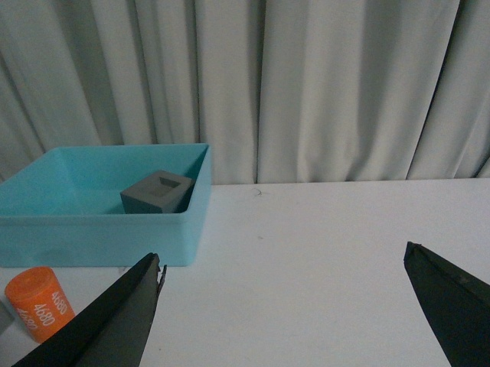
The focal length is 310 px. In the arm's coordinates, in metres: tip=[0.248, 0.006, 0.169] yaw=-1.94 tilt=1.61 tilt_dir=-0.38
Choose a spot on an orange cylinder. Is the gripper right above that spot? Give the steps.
Orange cylinder: at (34, 292)
Where the gripper would land: below the picture
Offset right in the picture ~ -0.233 m
Offset up in the picture ~ 0.150 m
Picture right, in the arm's axes = (cos(yaw), sin(yaw)) = (cos(-1.94), sin(-1.94)) = (-0.361, -0.933)
Picture up, in the arm's axes = (-sin(yaw), cos(yaw)) = (0.933, -0.361)
Move = offset right * picture right + offset up * picture up = -0.233 * (-0.361, -0.933) + 0.150 * (0.933, -0.361) = (0.224, 0.163) m
Goal = tip + move = (0.248, 0.006) + (0.224, 0.163) = (0.472, 0.169) m
Distance to move = sqrt(0.224**2 + 0.163**2) = 0.277 m
Lined up (within 0.02 m)? 0.277 >= 0.02, so no
